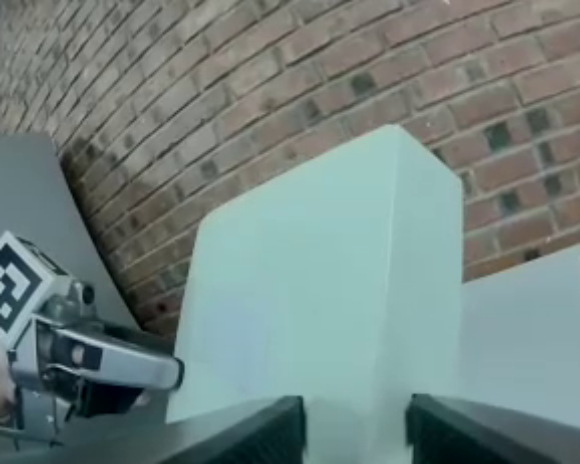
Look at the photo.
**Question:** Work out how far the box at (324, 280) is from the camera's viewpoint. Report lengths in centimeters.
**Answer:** 12.5 centimeters

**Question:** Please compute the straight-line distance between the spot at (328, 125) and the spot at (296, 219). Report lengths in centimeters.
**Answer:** 44.3 centimeters

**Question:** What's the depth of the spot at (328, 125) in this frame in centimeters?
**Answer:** 54.1 centimeters

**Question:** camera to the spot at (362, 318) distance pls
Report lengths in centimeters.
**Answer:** 10.8 centimeters

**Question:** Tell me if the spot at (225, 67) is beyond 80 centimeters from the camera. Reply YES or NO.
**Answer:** NO

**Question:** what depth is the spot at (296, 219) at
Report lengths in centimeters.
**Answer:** 14.6 centimeters

